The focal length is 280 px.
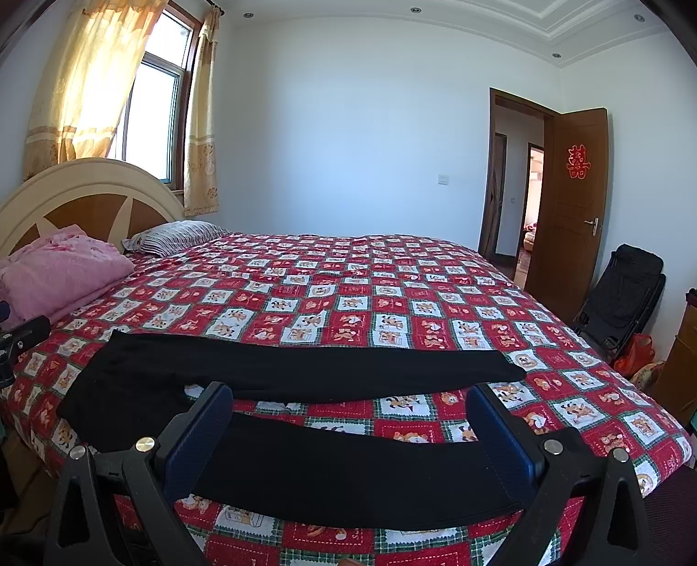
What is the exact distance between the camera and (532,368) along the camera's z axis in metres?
0.463

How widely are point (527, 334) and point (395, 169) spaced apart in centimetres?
208.8

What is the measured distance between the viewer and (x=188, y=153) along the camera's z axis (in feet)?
5.448

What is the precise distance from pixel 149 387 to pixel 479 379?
1.868ft

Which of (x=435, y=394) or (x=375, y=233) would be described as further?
(x=375, y=233)

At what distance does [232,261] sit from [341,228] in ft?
5.179

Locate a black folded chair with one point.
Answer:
(624,294)

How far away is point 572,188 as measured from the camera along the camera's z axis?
1.924 m

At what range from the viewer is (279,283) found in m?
0.873

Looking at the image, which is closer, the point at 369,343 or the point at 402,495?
the point at 402,495

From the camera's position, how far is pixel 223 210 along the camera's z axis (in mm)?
2480

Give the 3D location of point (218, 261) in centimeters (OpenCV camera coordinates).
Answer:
(-53.6, -9.6, 108.2)

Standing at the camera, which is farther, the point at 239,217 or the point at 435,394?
the point at 239,217

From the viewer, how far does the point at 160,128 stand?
1471 millimetres

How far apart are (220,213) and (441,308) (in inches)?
94.70

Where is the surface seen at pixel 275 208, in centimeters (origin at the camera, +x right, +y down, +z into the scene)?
(-67.0, -69.8, 249.3)

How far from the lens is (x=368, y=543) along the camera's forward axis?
7.58 inches

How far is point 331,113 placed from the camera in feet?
7.177
